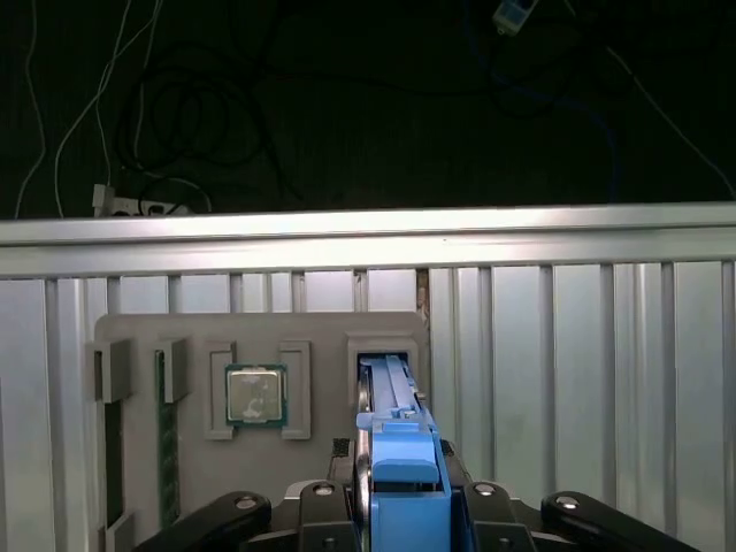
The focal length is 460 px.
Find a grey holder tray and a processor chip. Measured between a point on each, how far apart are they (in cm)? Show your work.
Grey holder tray: pixel (380, 329), depth ≈ 28.4 cm
Processor chip: pixel (255, 395), depth ≈ 27.2 cm
Offset across the image ≈ 8.4 cm
Depth offset = 28.4 - 27.2 = 1.2 cm
Distance = sqrt(offset across the image^2 + depth offset^2) = sqrt(8.4^2 + 1.2^2) = 8.5 cm
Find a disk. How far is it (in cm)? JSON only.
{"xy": [397, 455], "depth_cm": 12.1}
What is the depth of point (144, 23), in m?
1.124
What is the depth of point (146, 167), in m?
1.132
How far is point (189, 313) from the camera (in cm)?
28.6
